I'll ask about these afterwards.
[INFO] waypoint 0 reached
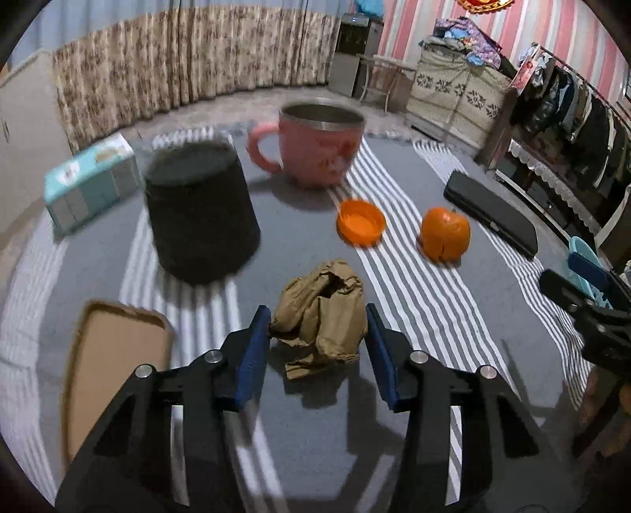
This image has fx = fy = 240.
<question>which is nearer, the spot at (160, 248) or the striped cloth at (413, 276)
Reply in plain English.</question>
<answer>The spot at (160, 248) is in front.</answer>
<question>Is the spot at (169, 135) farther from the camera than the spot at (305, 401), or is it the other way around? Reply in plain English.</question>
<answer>My answer is the spot at (169, 135).</answer>
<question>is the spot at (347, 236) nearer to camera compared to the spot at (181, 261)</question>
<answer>no</answer>
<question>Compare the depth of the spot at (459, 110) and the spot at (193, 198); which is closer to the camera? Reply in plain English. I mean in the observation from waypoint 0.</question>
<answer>The spot at (193, 198) is closer.</answer>
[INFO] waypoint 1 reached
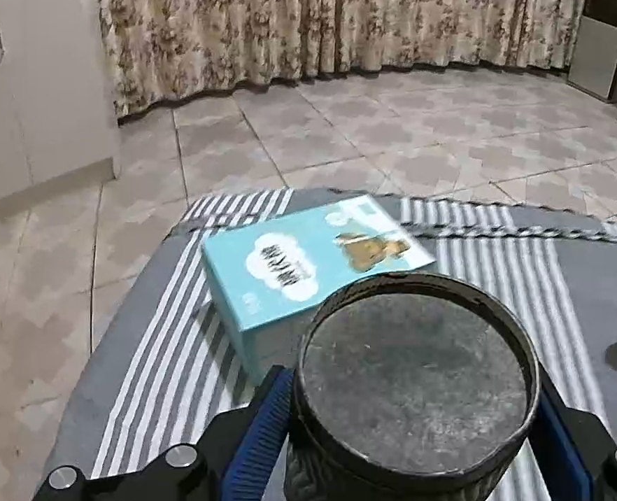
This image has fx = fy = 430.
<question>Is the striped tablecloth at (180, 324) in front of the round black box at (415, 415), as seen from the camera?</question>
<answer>no</answer>
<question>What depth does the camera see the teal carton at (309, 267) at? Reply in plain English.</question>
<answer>Around 21.3 cm.</answer>
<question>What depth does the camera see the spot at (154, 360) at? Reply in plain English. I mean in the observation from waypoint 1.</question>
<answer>Approximately 22.6 cm.</answer>
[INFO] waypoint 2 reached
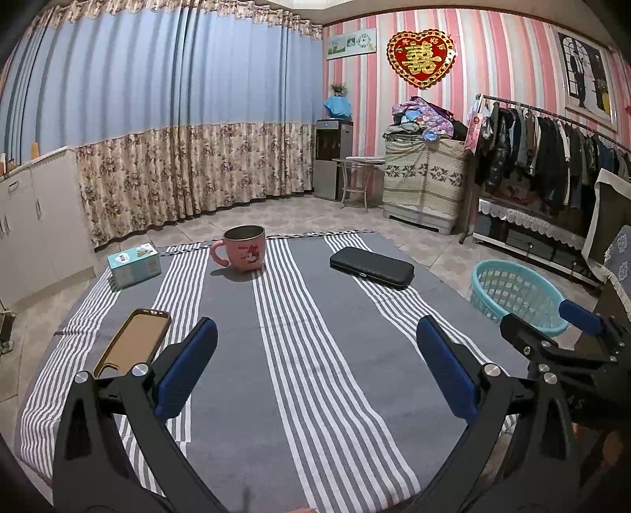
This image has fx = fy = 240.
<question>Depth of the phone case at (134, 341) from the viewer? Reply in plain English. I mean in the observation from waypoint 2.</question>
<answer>It's roughly 24.5 cm from the lens.</answer>
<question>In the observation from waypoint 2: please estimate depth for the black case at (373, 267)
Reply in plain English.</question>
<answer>Estimated at 43.3 cm.</answer>
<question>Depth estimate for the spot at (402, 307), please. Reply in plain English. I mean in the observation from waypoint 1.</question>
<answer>The camera is 10.2 cm from the spot at (402, 307).</answer>
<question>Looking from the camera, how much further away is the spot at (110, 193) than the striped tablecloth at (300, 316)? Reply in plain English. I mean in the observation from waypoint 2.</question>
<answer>The spot at (110, 193) is farther by 120.5 cm.</answer>
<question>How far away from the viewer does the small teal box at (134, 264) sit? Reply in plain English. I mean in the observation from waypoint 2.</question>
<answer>Maybe 36.8 cm.</answer>
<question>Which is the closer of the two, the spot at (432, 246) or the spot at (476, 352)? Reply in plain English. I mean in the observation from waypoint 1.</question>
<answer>The spot at (476, 352) is closer.</answer>
